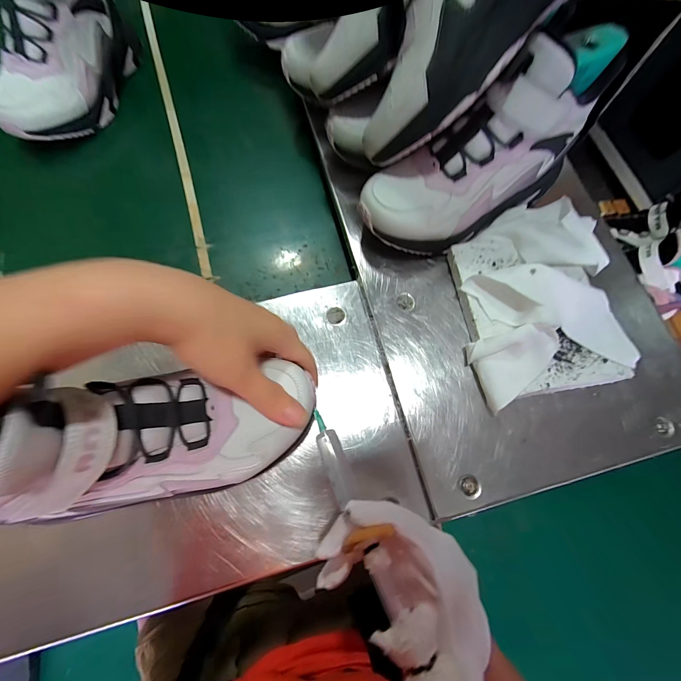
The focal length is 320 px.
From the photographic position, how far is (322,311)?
12.72 inches

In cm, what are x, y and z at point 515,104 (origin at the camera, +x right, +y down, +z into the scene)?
(13.9, -18.8, 25.4)

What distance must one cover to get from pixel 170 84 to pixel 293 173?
0.794 ft

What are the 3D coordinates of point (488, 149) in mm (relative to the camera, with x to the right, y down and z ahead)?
(129, -166, 278)

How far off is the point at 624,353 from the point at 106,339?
0.404 m

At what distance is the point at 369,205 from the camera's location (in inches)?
11.89

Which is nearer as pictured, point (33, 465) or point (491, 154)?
point (33, 465)

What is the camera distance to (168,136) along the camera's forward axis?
1.406 ft

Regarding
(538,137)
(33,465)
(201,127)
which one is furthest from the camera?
(201,127)

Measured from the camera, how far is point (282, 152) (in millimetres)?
420

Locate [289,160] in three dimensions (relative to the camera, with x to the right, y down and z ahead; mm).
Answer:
(-66, -235, 419)

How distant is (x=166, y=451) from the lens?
207 mm

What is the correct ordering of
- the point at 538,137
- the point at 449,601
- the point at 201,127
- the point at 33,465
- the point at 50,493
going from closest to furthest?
the point at 33,465, the point at 50,493, the point at 449,601, the point at 538,137, the point at 201,127

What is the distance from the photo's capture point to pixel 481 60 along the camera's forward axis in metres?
0.225

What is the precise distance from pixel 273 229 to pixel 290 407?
0.255 metres

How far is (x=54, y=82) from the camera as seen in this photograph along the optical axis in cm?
38.1

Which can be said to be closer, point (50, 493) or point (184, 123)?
point (50, 493)

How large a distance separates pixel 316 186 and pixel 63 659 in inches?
51.17

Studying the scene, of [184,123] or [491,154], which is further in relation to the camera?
[184,123]

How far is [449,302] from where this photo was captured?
0.330 metres

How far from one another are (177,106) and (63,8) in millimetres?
133

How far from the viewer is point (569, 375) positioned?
29.4 centimetres

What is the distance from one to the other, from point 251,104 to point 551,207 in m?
0.403
